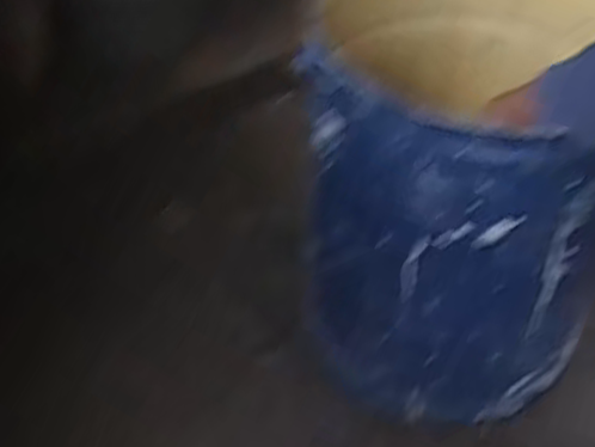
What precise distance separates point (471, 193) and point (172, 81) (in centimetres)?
62.0

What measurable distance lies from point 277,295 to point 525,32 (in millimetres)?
353

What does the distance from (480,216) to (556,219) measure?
0.180ft

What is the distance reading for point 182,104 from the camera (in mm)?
1195

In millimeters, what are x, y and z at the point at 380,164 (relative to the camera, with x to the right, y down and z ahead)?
(57, -41, 643)

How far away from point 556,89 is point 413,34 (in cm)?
30.8

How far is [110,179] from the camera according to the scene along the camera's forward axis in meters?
1.04

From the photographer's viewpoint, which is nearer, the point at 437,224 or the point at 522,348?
the point at 437,224

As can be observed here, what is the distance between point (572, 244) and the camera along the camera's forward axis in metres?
0.69

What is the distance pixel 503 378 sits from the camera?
2.631ft

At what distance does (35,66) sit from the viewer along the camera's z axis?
3.726 ft

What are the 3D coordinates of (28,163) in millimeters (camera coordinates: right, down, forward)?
(-305, -69, 1079)

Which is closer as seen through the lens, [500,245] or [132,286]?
[500,245]

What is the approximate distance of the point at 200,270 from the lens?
94.7 centimetres

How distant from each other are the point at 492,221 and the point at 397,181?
0.241 ft

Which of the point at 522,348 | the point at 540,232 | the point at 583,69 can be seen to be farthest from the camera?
the point at 522,348

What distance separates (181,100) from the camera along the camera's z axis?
119.3 centimetres

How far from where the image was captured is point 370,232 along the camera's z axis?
0.70 meters

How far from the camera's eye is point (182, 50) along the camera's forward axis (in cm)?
114.0

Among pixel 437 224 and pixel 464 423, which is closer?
pixel 437 224

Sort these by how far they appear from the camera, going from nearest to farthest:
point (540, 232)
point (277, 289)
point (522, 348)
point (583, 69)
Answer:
point (583, 69) < point (540, 232) < point (522, 348) < point (277, 289)

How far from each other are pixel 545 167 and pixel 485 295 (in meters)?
0.15

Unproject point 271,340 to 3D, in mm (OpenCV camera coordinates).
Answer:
(-25, 115, 931)
